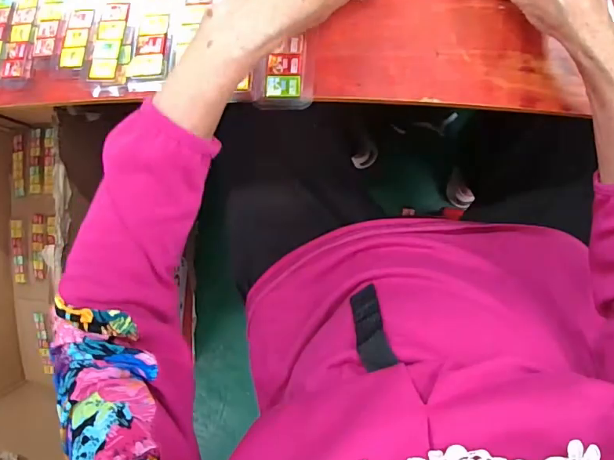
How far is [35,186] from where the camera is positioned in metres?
0.82

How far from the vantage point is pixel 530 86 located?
0.35 m

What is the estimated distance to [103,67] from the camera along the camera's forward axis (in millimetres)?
370

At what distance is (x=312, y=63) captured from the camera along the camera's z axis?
358mm

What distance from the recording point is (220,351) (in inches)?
41.02

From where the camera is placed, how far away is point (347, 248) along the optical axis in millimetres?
461

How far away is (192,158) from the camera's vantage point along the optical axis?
28.8 centimetres

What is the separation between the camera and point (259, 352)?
1.634ft

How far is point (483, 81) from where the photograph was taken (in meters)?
0.35
